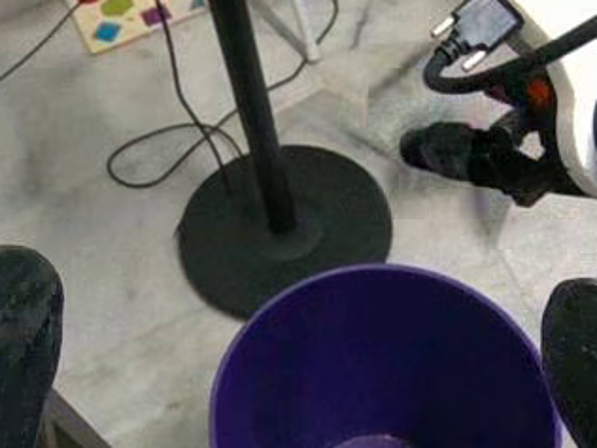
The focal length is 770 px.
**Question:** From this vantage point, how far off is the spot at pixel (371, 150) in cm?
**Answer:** 108.6 centimetres

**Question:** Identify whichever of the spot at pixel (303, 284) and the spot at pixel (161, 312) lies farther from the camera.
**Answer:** the spot at pixel (161, 312)

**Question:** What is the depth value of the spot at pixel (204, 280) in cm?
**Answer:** 96.5 centimetres

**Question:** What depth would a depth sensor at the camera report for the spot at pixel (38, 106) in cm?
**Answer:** 118.3 centimetres

